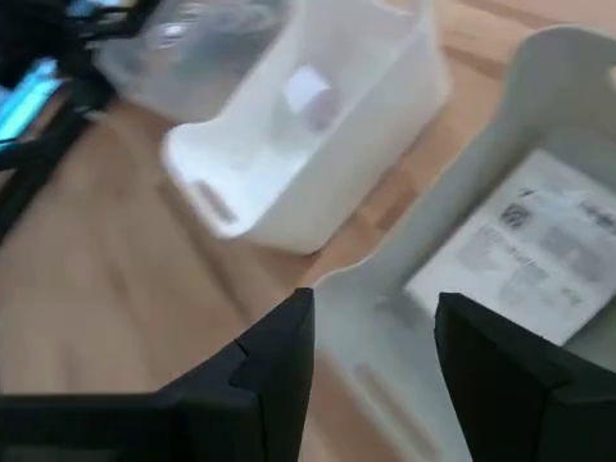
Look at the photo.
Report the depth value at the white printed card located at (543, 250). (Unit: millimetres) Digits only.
221
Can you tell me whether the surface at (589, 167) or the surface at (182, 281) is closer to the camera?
surface at (589, 167)
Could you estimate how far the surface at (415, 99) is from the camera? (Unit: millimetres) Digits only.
269
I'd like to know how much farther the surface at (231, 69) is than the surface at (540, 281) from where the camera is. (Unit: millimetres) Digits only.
219
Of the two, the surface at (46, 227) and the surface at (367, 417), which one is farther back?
surface at (46, 227)
